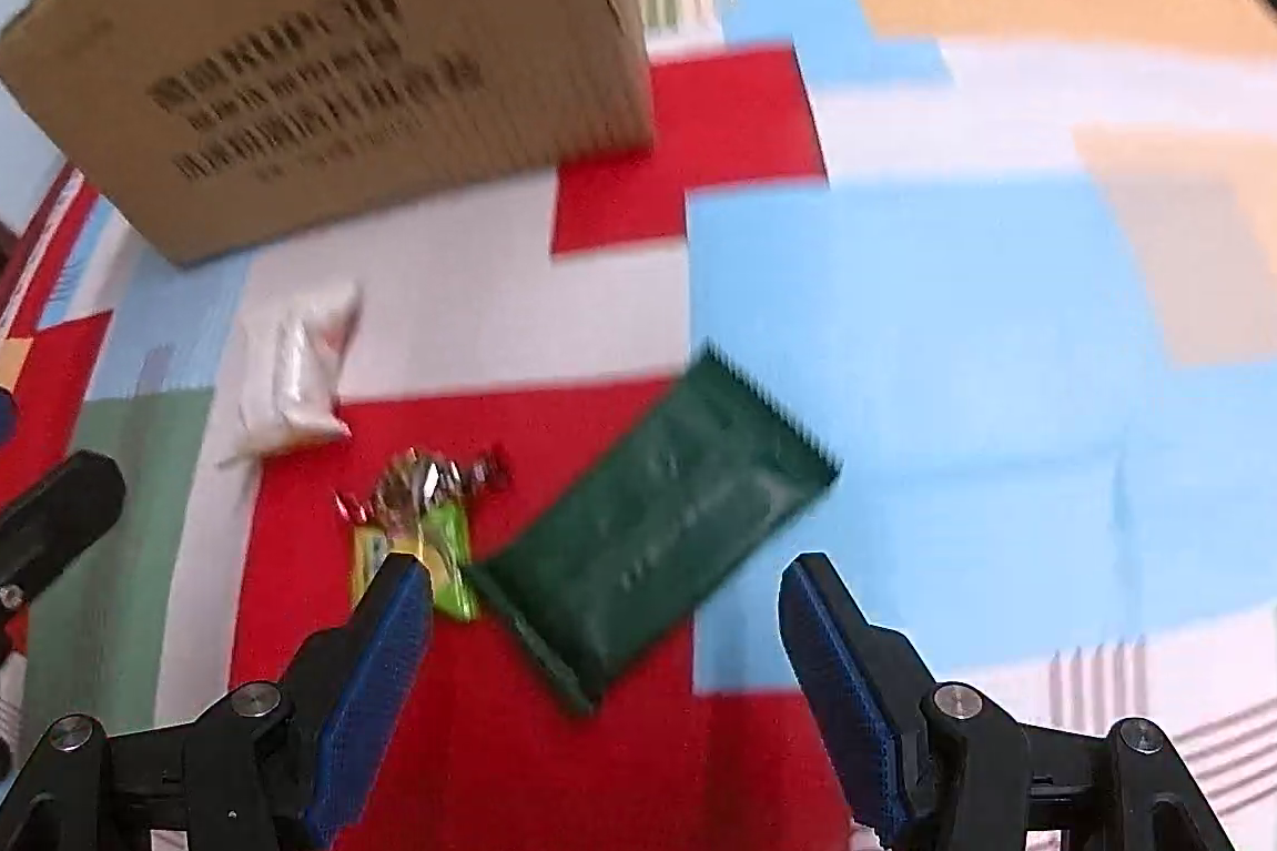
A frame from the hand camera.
Looking at the picture, what's the actual width of the green packet? In mm, please. Answer in JSON.
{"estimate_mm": 46}
How long is the green packet in actual size? In mm, please. Answer in JSON.
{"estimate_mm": 91}
What's the z-distance of the green packet from the camera? In mm, please. Answer in JSON.
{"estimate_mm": 163}
